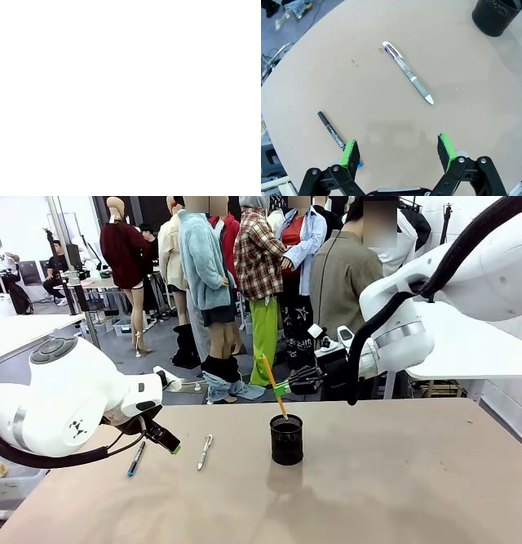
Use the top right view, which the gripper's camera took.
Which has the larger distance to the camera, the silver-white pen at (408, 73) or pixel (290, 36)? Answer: pixel (290, 36)
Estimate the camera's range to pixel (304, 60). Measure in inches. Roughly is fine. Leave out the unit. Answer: 12
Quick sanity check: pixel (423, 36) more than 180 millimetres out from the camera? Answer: Yes
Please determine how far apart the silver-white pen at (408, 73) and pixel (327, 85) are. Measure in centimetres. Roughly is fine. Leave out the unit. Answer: 16
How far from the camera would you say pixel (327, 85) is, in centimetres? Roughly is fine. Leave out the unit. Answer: 28
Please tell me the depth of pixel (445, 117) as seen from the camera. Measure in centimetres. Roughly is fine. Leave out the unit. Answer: 24
